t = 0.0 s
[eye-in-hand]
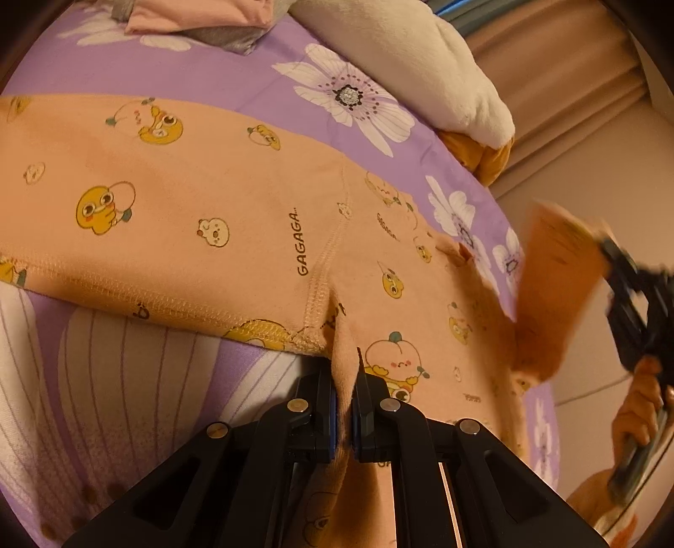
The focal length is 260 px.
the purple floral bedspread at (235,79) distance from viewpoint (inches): 7
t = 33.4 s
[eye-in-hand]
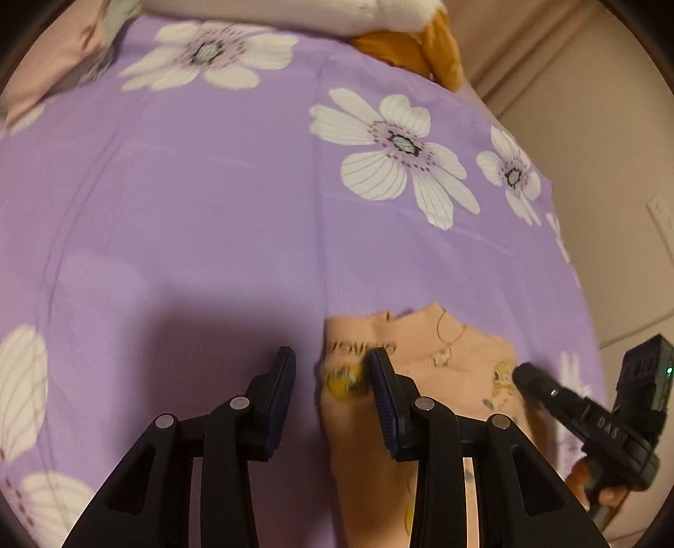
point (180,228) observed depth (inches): 5
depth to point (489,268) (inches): 9
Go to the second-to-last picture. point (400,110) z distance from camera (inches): 14
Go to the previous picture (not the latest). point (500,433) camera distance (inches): 7
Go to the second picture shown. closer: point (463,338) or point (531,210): point (463,338)
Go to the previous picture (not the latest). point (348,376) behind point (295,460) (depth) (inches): 1
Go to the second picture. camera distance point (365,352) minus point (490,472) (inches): 3
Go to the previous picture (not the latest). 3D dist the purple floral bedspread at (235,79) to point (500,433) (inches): 16
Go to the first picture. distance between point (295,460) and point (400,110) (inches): 19
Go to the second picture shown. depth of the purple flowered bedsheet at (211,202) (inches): 5
